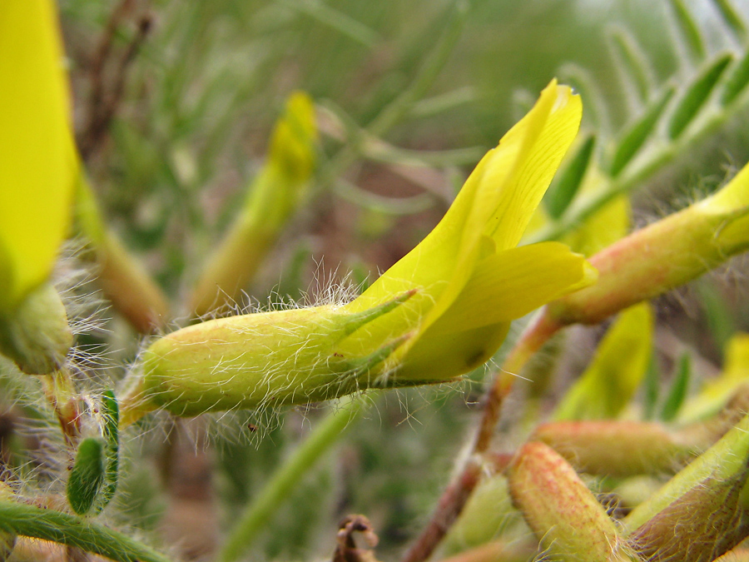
[request] Please tell me how long the yellow flower at column 399, row 305 is. Measure in millimeters. A rough figure will do. Number only.
[reply] 21
[request] I want to know how far the yellow petal at column 477, row 218 is from the camera. Measure in millimeters. A rough figure will do. Number only.
[reply] 31
